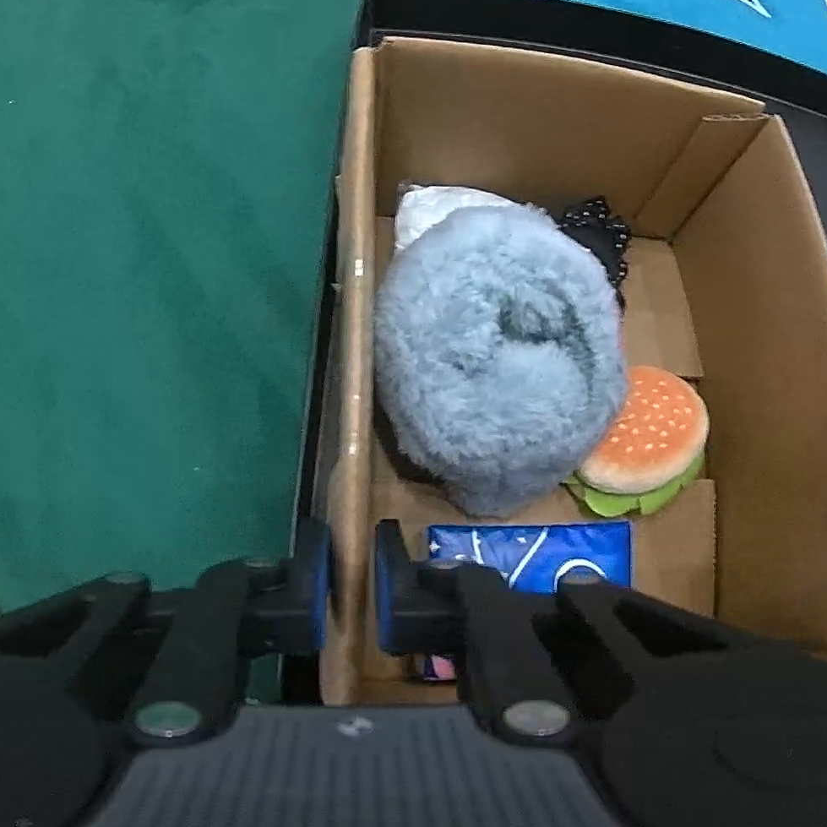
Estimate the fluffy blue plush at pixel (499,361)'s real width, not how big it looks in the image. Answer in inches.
It measures about 3.1 inches.

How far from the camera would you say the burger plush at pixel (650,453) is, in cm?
Roughly 19.2 centimeters.

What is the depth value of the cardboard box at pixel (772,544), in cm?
17.2 centimeters, roughly.

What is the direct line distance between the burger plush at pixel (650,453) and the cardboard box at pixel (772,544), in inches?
I get 2.2 inches.

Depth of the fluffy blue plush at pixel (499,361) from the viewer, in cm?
16.9 centimeters from the camera.

